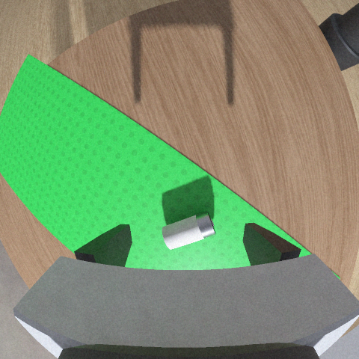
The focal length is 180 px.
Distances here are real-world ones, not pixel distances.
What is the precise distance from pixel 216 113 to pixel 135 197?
0.12m

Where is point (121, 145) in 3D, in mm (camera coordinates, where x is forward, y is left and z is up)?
(178, 62, 36)

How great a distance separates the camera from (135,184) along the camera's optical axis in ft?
0.61

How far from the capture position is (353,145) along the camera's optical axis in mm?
157

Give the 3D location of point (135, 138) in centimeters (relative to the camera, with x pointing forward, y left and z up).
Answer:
(17.6, 4.6, 4.2)

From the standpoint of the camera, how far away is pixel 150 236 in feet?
0.64

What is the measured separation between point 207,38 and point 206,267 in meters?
0.27

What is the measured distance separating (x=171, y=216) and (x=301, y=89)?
0.21 metres

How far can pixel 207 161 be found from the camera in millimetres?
177

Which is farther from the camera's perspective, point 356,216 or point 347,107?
point 356,216

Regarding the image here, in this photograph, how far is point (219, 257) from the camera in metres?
0.19

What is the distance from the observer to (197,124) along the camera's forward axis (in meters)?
0.17

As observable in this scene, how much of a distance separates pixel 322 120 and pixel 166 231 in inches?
8.90

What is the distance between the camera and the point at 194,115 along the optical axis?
169mm

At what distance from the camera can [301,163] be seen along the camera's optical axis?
0.554ft

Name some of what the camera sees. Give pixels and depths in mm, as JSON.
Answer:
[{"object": "battery", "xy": [188, 230], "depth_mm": 164}]

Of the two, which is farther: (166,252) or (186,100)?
(166,252)

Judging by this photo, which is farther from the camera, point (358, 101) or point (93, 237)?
point (358, 101)
